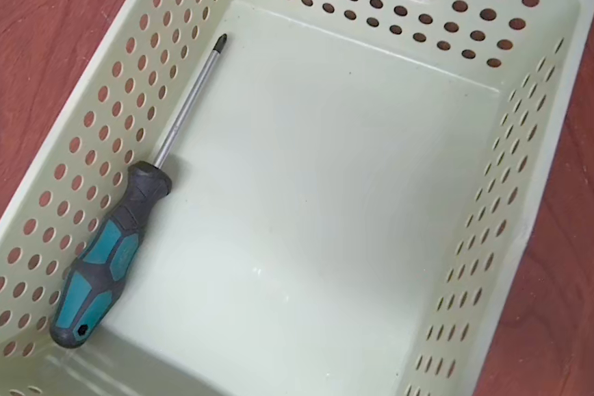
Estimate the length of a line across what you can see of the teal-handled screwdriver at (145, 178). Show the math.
Actual span ≈ 19.1 cm
Edges: (62, 346), (206, 58)
Span in pixels = √((206 − 62)² + (346 − 58)²) = 322 px
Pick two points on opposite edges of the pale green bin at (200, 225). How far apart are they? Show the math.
Actual span ≈ 21.5 cm
Edges: (33, 160), (492, 339)
Span in pixels = √((492 − 33)² + (339 − 160)²) = 493 px
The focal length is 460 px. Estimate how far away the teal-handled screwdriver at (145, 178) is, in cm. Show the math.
Depth = focal length × actual span ÷ span in pixels = 460 × 19.1 ÷ 322 = 27.3 cm
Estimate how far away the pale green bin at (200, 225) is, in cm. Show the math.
Depth = focal length × actual span ÷ span in pixels = 460 × 21.5 ÷ 493 = 20.1 cm
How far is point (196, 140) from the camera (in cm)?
30.1
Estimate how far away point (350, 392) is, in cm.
24.9
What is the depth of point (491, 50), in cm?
26.3
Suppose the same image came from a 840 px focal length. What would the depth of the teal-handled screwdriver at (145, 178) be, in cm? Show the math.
Depth = focal length × actual span ÷ span in pixels = 840 × 19.1 ÷ 322 = 49.8 cm
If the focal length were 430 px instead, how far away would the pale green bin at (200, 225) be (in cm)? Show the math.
Depth = focal length × actual span ÷ span in pixels = 430 × 21.5 ÷ 493 = 18.8 cm
